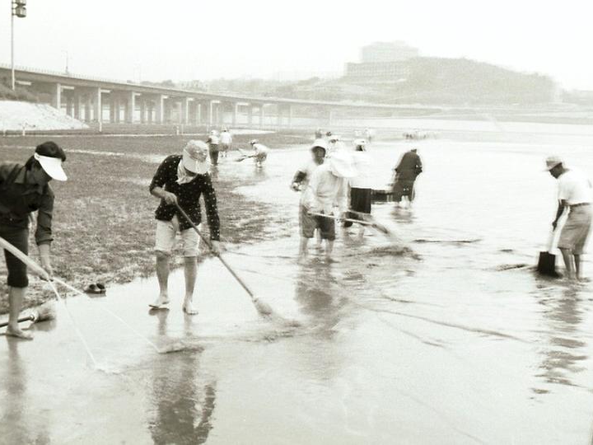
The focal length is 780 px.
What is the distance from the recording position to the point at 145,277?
10.3 meters

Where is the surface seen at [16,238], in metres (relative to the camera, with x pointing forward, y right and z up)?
(6.82, -2.48, -0.14)

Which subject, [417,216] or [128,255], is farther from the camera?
[417,216]

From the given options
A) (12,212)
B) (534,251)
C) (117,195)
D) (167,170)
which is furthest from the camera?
(117,195)

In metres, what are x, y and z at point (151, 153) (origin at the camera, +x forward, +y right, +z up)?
(38.55, -7.20, 3.42)

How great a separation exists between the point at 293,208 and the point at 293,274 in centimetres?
848

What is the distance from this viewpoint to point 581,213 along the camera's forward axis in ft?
35.2

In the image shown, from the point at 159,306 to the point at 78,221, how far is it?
6773 millimetres

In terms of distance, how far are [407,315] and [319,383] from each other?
279 centimetres

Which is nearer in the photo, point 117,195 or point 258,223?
point 258,223

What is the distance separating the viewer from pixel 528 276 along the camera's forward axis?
37.9 feet

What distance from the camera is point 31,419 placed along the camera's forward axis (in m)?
5.37

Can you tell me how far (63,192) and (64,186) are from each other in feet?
4.25

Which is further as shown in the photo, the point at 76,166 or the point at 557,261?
the point at 76,166

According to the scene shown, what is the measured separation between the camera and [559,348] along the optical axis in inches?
305

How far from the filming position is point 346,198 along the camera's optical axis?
13432mm

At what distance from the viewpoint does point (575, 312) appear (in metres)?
9.36

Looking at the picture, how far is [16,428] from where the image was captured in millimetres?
5187

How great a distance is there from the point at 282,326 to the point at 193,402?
2.48 m

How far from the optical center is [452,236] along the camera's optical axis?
15.6 meters

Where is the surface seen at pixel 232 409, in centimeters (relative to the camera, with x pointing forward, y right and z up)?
(577, -48, -139)

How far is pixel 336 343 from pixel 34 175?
3282 mm

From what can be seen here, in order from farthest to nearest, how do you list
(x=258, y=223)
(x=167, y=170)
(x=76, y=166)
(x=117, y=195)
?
(x=76, y=166)
(x=117, y=195)
(x=258, y=223)
(x=167, y=170)
